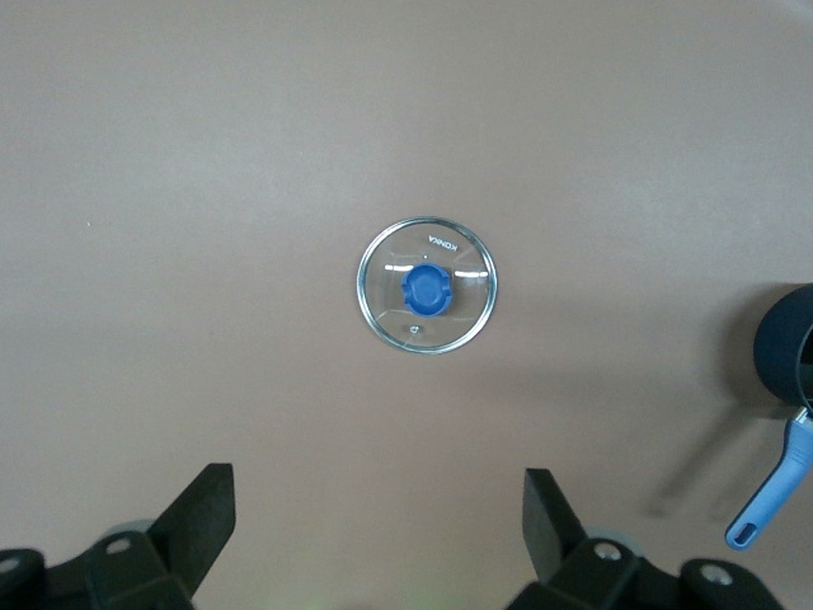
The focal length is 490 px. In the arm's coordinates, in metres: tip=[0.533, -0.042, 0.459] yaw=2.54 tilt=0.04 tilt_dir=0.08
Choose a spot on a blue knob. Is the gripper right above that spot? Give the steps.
Blue knob: at (427, 285)
Where the gripper would land: (414, 318)
Offset right in the image ≈ 0.017 m
Offset up in the image ≈ 0.044 m
Image right, in the arm's axes = (cos(yaw), sin(yaw)) = (cos(2.54), sin(2.54)) = (-0.824, 0.566)
Image up, in the arm's axes = (-sin(yaw), cos(yaw)) = (-0.566, -0.824)
Move = offset right × image right + offset up × image up = 0.017 × (-0.824, 0.566) + 0.044 × (-0.566, -0.824) = (-0.039, -0.027) m
New position = tip + move = (0.533, -0.042) + (-0.039, -0.027) = (0.494, -0.069) m
Distance to move = √((-0.039)² + (-0.027)²) = 0.047 m
Lined up (within 0.02 m)? 0.047 ≥ 0.02, so no
